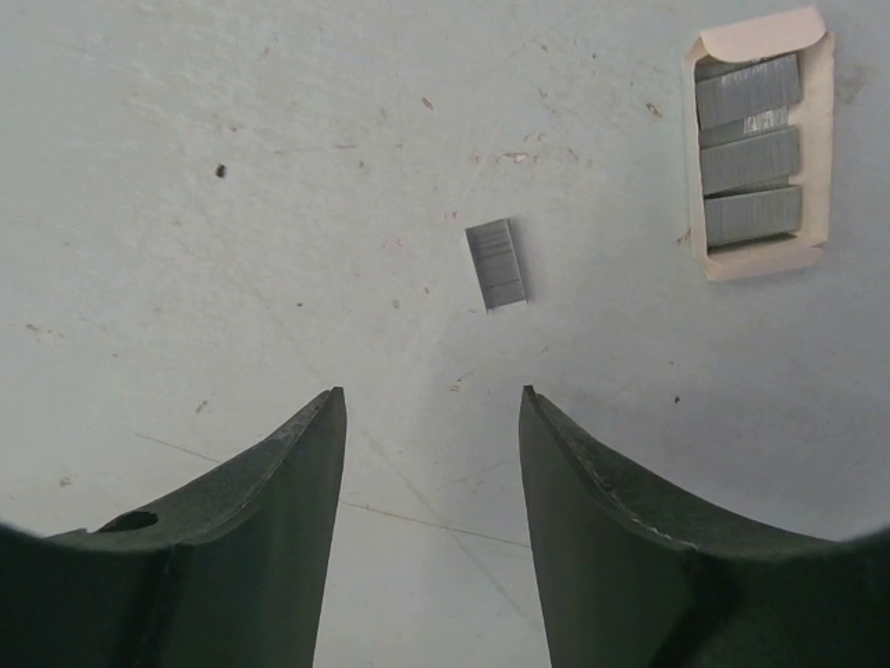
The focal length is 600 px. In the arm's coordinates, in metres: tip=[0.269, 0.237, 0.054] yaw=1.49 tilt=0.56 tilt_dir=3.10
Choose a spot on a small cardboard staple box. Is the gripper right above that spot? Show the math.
Small cardboard staple box: pixel (772, 35)
Spot straight below the gripper: (433, 341)
Error right in the image ≈ 0.082 m
Error up in the image ≈ 0.086 m
Image right, in the arm's axes = (cos(yaw), sin(yaw)) = (cos(1.49), sin(1.49)) = (0.081, 0.997)
Image up, in the arm's axes = (-sin(yaw), cos(yaw)) = (-0.997, 0.081)
Move = error right × image right + error up × image up = 0.082 × (0.081, 0.997) + 0.086 × (-0.997, 0.081) = (-0.079, 0.089) m
New position = tip + move = (0.269, 0.237) + (-0.079, 0.089) = (0.190, 0.326) m
Distance to move = √((-0.079)² + 0.089²) = 0.119 m
Lined up (within 0.02 m)? 0.119 ≥ 0.02, so no
